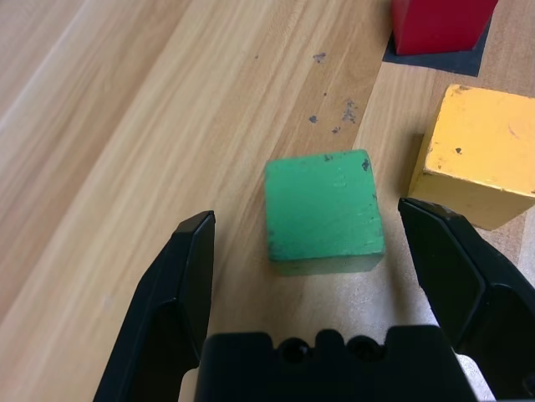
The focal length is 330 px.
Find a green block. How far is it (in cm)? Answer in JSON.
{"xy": [322, 211], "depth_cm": 12.2}
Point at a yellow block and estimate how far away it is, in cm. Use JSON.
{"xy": [474, 169], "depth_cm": 11.9}
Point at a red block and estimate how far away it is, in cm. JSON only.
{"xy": [428, 25], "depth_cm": 16.3}
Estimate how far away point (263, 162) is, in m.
0.174
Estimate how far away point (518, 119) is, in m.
0.123
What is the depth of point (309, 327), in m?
0.141
